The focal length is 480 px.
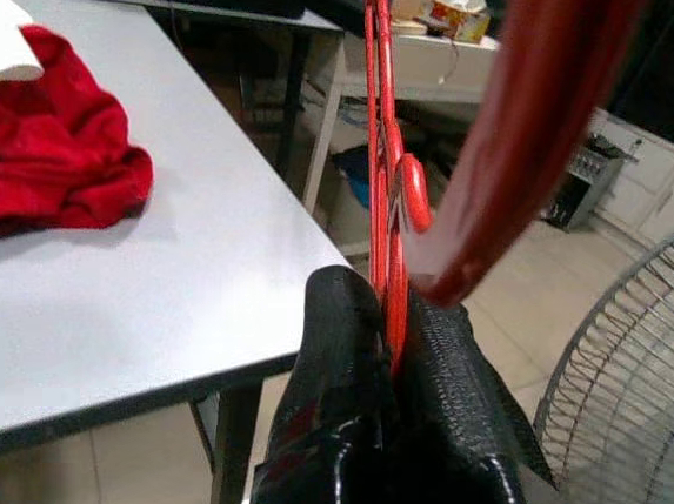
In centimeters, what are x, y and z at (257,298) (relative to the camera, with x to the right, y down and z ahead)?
(-4.8, 2.8, 28.7)

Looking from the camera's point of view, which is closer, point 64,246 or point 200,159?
point 64,246

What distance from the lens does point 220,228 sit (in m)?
0.335

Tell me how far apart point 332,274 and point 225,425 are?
0.353 meters

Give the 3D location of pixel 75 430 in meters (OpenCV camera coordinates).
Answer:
(-0.116, 0.079, 0.213)

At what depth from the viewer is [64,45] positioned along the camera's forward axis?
31.4 cm

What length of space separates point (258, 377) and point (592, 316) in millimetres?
239

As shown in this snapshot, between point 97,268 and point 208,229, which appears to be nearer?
point 97,268

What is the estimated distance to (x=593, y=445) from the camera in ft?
1.027

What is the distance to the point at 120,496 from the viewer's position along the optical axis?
2.877 feet

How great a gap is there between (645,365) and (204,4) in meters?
0.867

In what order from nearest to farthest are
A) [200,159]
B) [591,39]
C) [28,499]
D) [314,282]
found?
[591,39] < [314,282] < [200,159] < [28,499]

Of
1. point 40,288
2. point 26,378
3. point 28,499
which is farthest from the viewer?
point 28,499

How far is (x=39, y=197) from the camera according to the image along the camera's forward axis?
277 mm

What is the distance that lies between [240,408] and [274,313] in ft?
0.436

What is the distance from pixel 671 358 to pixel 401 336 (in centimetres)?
28.5

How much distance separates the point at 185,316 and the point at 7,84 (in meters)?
0.175

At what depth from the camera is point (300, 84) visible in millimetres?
1041

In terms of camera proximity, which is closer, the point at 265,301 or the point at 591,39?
the point at 591,39

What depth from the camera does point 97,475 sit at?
0.897 metres

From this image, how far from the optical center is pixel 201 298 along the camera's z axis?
0.276 meters

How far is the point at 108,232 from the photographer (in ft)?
0.993

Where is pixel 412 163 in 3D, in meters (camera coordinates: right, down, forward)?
(0.011, -0.013, 0.073)
